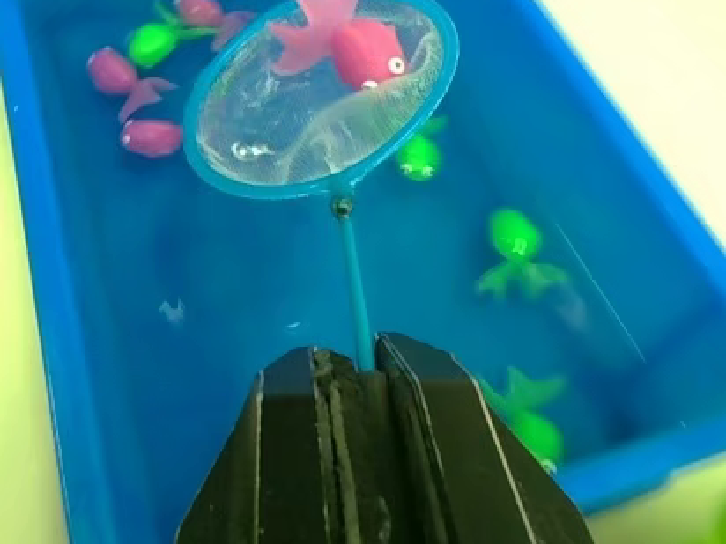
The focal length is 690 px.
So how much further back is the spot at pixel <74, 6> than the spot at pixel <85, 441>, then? 14 centimeters
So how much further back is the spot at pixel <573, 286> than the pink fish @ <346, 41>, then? 5 centimeters
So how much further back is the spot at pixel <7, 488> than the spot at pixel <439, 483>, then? 14 centimeters
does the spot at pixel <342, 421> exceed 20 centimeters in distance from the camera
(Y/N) N
